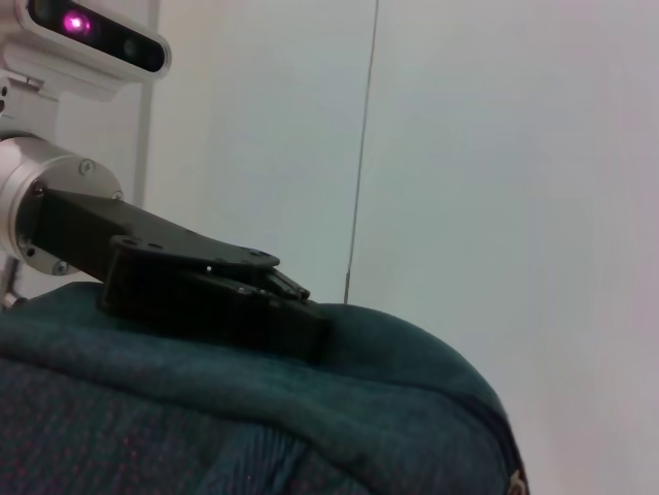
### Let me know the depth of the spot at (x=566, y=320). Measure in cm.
Roughly 46.3cm.

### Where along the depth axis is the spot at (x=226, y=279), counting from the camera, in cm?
Looks like 23.9cm.

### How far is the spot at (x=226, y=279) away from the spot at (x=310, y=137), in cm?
Just about 51.0cm.

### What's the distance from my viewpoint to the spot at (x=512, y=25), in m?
Roughly 0.502m from the viewpoint.

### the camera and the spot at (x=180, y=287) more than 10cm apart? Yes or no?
Yes.

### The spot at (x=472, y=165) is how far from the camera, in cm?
I'd estimate 53.3cm.

